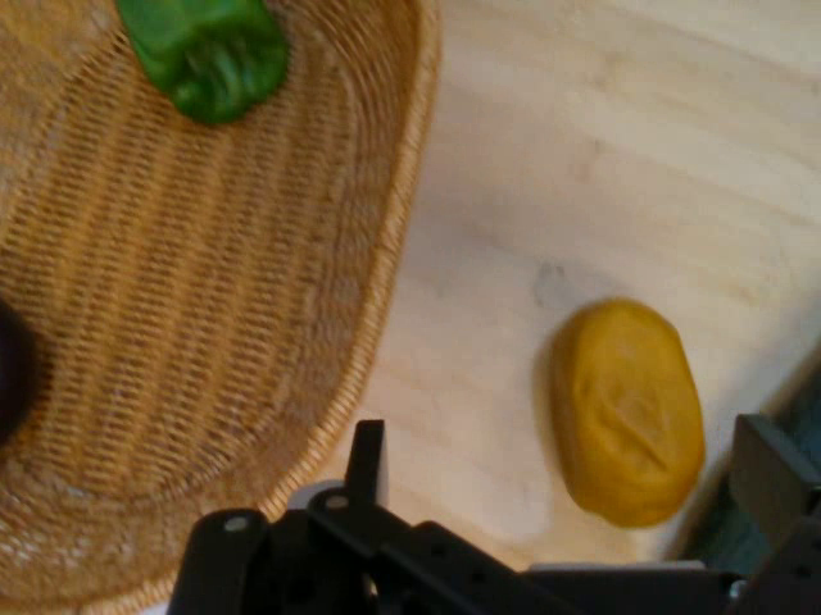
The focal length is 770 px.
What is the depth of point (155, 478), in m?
0.350
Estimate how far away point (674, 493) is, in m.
0.280
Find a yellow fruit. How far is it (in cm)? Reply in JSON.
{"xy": [625, 404], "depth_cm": 28.6}
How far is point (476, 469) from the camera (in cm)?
33.8
